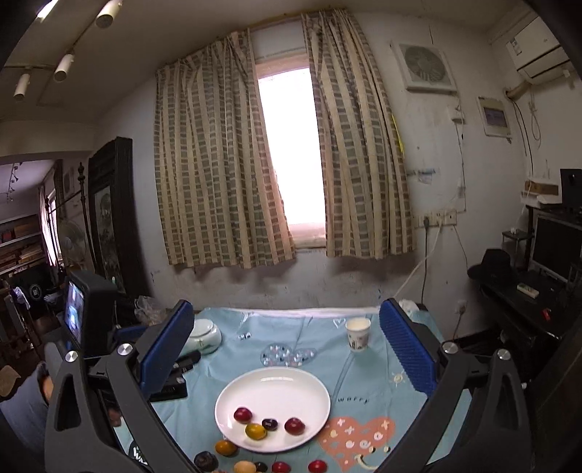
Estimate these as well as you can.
Q1. Tell me how far into the scene the spot at (200, 348) sits, measured from the camera. [centimetres] Return JSON.
A1. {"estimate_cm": 60.4}

Q2. Need to know the nearer one: the spot at (329, 347) or the spot at (423, 201). Return JSON.
A2. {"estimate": "spot at (329, 347)"}

Q3. The spot at (386, 360) vs the spot at (310, 105): is the first one farther from the camera? Return JSON.
A3. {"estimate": false}

Q4. What distance separates the spot at (423, 201) from the spot at (200, 348), in centimetres? Return JSON.
A4. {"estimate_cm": 123.3}

Q5. For the log: distance between the spot at (386, 360) and the spot at (310, 105), in centimetres? Return JSON.
A5. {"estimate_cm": 122.1}

Q6. How far away does the spot at (459, 329) sit from the point where this was shot, in centimetres? Return JSON.
A6. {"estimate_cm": 112.3}

Q7. depth of the spot at (143, 318)
[centimetres] Return JSON.
A7. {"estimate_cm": 120.4}

Q8. Straight-line distance, the spot at (459, 329) to the spot at (143, 318), in centimetres? Return JSON.
A8. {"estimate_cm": 217.2}

